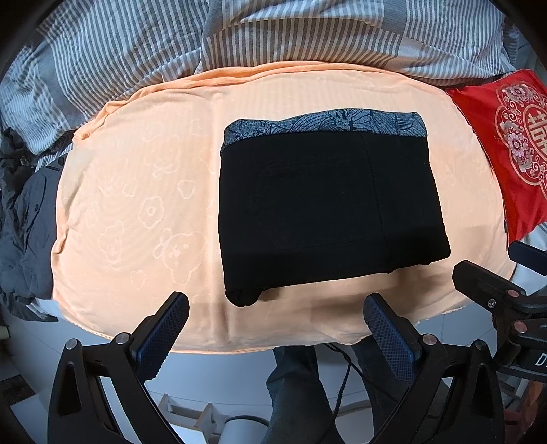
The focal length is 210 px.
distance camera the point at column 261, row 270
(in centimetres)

21.0cm

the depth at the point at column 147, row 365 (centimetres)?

6.2cm

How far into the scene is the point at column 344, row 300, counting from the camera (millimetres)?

269mm

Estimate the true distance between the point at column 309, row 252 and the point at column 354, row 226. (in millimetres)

53mm

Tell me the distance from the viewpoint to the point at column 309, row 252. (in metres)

0.206m

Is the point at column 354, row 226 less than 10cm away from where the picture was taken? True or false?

false

